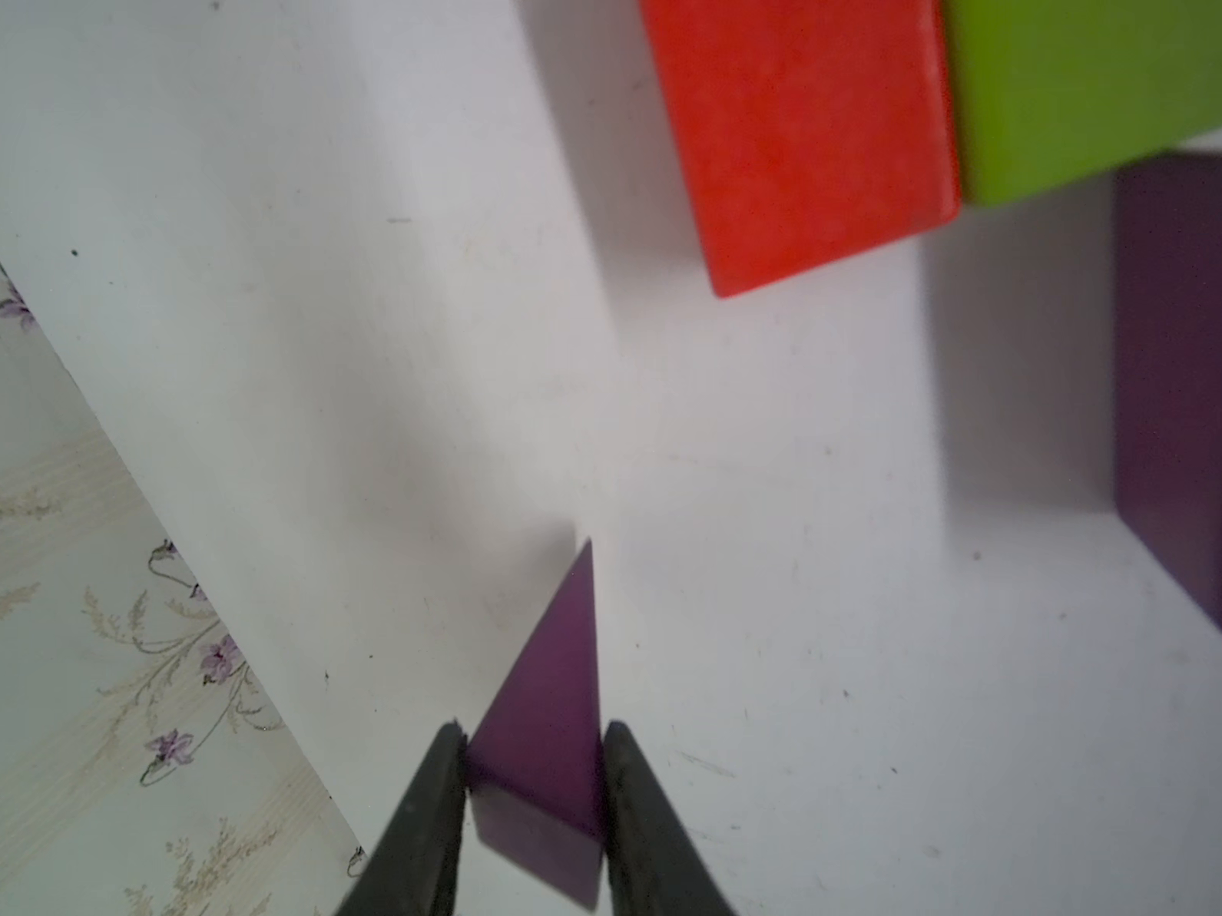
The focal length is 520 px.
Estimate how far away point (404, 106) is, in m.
0.11
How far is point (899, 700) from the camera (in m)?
0.12
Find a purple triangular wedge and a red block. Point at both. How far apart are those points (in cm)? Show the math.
Purple triangular wedge: at (538, 791), depth ≈ 7.8 cm
Red block: at (803, 87), depth ≈ 6.1 cm
Difference across the image ≈ 9.4 cm
Depth difference = 7.8 - 6.1 = 1.7 cm
Straight-line distance = √(difference across the image² + depth difference²) = √(9.4² + 1.7²) = 9.6 cm
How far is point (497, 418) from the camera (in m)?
0.13
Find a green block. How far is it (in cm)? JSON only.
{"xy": [1085, 81], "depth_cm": 5.2}
